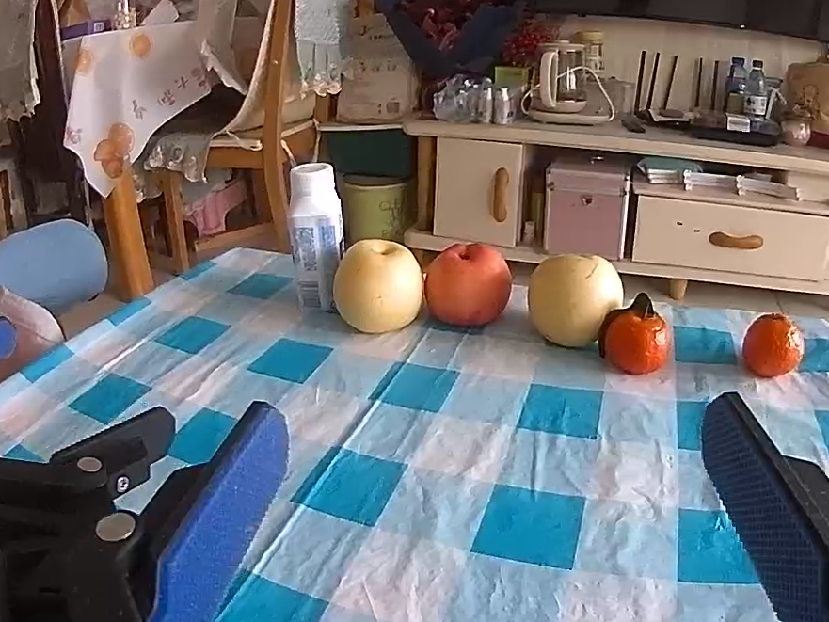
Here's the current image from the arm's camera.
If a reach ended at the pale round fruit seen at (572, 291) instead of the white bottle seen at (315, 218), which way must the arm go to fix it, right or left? left
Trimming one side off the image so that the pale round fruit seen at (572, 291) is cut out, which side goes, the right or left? right
